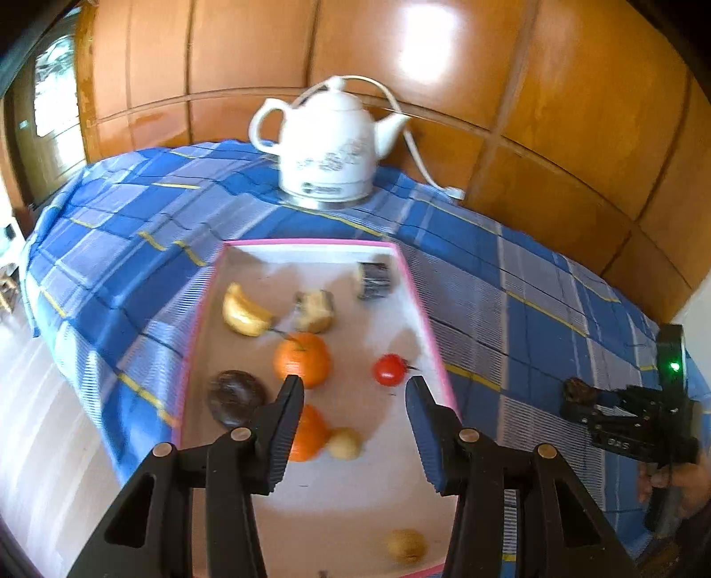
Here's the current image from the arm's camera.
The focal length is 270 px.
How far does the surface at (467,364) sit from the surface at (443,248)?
17.9 centimetres
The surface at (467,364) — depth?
24.0 centimetres
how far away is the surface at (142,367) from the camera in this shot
18.6 centimetres
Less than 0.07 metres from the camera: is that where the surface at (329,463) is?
no
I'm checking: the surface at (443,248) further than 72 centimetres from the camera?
no
